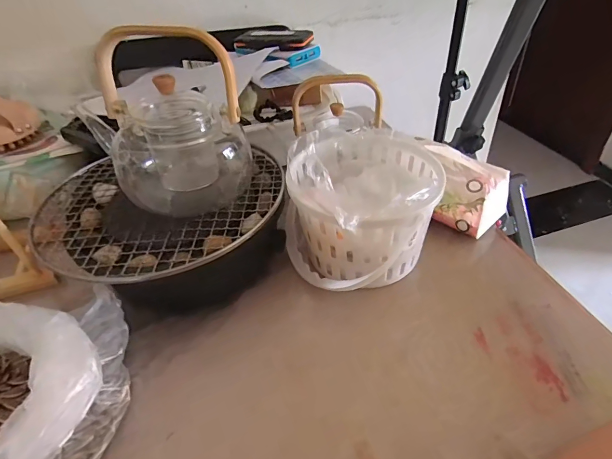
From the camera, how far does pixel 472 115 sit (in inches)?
30.29

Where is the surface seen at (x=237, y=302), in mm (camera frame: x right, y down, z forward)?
(-79, 86, 444)

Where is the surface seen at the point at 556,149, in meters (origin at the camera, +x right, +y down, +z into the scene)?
(1.450, -0.462, 2.011)

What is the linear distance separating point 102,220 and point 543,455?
48.6 cm

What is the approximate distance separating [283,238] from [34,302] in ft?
1.04

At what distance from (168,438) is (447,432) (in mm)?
241

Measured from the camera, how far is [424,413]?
1.061 ft

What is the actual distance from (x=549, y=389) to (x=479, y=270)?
0.527 feet

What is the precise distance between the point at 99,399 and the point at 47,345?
2.64 inches

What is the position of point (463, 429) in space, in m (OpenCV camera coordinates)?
(0.138, 0.175, 0.311)

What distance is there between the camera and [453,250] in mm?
488

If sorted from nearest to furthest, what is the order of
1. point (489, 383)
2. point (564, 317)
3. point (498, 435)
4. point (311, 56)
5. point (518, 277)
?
point (498, 435) < point (489, 383) < point (564, 317) < point (518, 277) < point (311, 56)

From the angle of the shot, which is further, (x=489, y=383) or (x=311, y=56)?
(x=311, y=56)

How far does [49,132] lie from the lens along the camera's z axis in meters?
0.62

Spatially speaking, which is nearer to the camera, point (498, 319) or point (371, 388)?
point (371, 388)

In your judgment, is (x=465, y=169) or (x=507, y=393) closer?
(x=507, y=393)

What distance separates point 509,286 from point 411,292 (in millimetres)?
118

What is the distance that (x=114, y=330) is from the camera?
15.29 inches

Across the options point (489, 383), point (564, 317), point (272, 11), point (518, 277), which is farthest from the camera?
point (272, 11)

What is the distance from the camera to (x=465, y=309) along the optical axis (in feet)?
1.34

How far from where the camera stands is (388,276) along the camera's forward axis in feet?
1.41

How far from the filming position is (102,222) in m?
0.43

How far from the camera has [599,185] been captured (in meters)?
1.64
